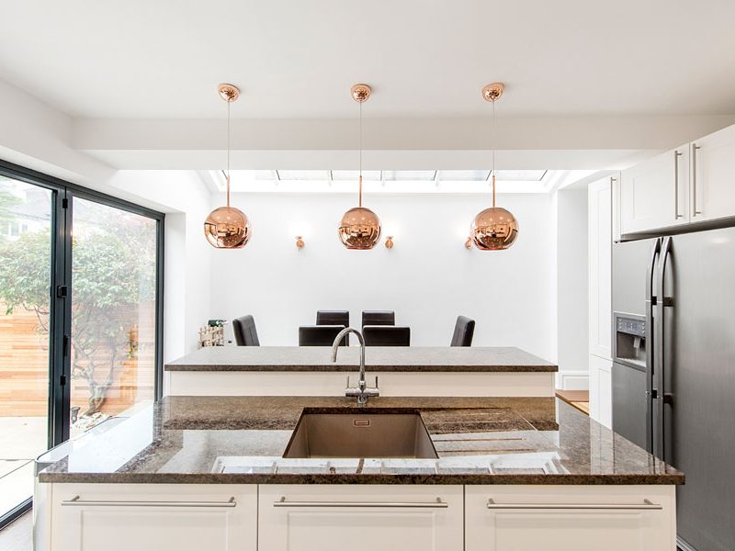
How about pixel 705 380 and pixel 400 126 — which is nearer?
pixel 705 380

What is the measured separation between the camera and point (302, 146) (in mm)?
2602

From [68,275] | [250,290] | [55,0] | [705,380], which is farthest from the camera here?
[250,290]

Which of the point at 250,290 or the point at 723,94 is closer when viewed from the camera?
the point at 723,94

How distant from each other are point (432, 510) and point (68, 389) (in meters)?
2.88

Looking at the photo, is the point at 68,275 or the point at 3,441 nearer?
the point at 3,441

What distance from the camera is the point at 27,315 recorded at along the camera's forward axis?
2.47 metres

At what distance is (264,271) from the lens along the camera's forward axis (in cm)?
537

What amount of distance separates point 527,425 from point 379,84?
183cm

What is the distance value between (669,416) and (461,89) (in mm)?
2096

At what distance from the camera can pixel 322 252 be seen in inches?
212

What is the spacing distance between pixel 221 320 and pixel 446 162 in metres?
3.71

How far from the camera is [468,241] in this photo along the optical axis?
209 inches

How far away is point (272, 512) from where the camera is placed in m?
1.13

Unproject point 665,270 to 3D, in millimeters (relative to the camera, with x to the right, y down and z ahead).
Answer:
(1610, -27, 2129)

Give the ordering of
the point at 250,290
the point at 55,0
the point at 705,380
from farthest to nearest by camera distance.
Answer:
the point at 250,290, the point at 705,380, the point at 55,0

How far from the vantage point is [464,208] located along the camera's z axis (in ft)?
17.7

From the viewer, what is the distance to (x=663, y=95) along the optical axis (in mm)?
2266

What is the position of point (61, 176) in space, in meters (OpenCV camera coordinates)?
(-2.11, -0.68, 2.65)

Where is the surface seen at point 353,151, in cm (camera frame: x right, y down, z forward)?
(-10, -85, 267)

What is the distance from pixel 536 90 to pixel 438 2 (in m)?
0.97

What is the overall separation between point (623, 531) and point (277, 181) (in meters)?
5.04

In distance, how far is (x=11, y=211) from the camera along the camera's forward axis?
2.35m
